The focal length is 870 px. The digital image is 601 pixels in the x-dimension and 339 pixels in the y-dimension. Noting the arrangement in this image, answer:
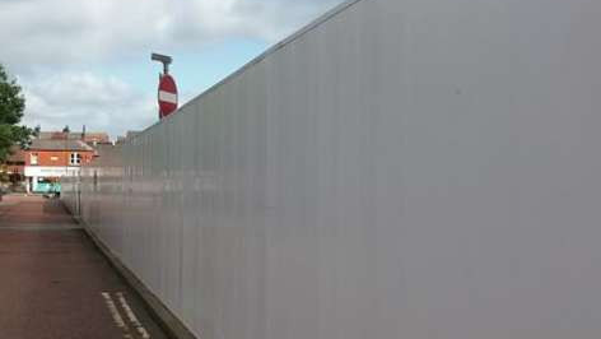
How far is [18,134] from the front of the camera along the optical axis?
57.4 meters

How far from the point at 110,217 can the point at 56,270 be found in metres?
3.89

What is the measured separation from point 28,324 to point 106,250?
1056 centimetres

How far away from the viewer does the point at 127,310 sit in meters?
11.2

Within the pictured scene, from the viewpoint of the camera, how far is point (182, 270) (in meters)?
9.13

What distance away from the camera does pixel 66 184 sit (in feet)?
211

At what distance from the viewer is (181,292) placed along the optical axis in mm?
9257

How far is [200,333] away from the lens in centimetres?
808

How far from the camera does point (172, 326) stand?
9.11 m

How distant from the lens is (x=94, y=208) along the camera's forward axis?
2713 cm

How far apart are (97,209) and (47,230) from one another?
5664 millimetres

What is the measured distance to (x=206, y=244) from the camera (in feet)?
25.4

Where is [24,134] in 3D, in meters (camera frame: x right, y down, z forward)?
(-19.02, -2.42, 59.24)

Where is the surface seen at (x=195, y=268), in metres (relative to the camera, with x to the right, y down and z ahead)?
(-1.01, 0.95, 8.32)

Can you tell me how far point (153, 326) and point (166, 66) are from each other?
24.3 ft

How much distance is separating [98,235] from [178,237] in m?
15.6

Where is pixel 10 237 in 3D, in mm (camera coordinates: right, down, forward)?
(-8725, 2052, 25845)
